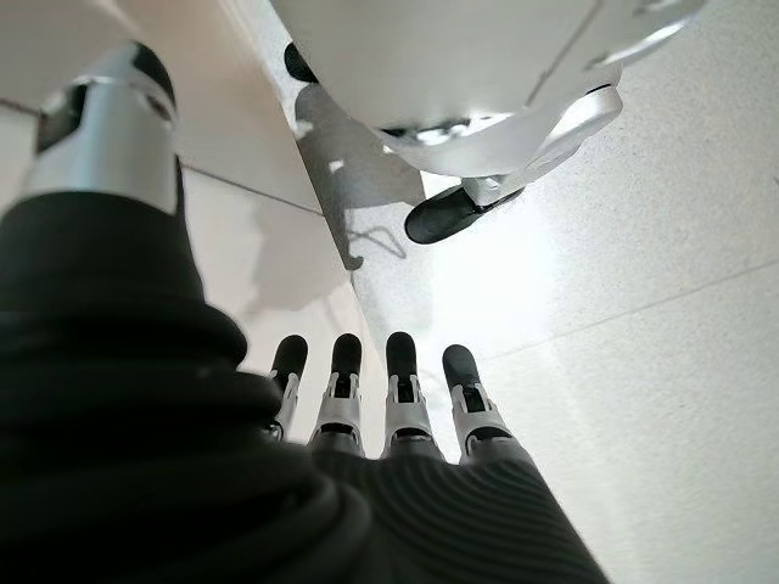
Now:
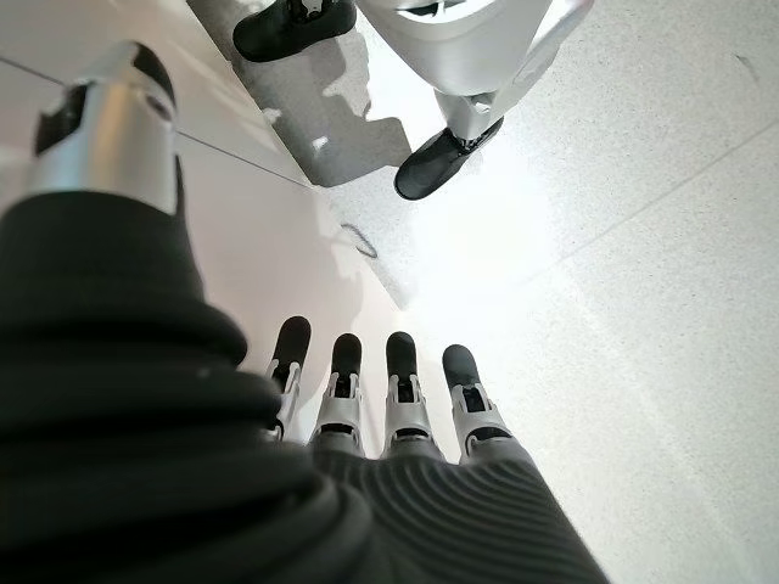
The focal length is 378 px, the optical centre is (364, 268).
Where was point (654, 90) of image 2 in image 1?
[682, 193]
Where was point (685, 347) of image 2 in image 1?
[661, 457]
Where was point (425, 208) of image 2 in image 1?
[429, 254]
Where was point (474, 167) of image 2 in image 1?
[486, 225]
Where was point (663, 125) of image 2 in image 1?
[685, 229]
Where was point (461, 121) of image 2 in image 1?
[473, 188]
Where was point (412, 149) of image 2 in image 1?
[426, 195]
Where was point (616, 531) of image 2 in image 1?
out of view
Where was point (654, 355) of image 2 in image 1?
[627, 457]
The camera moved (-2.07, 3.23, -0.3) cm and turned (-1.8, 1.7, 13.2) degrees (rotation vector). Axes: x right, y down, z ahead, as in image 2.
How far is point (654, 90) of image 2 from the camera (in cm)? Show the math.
Same point in image 1: (682, 193)
Lens distortion: too large to triangulate
Depth ~ 52.9 cm
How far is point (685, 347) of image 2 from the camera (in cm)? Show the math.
Same point in image 1: (661, 457)
Lens distortion: too large to triangulate
Depth ~ 57.5 cm
